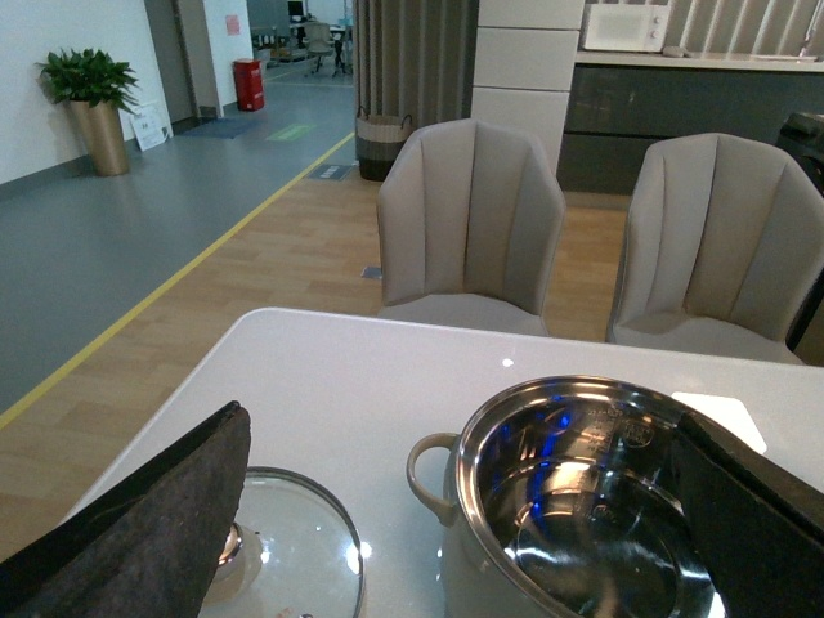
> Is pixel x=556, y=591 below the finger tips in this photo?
yes
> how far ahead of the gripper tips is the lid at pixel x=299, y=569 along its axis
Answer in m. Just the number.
0.207
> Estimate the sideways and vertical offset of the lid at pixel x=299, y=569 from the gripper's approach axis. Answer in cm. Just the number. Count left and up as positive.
(10.9, -35.8)
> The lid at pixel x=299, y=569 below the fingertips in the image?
yes
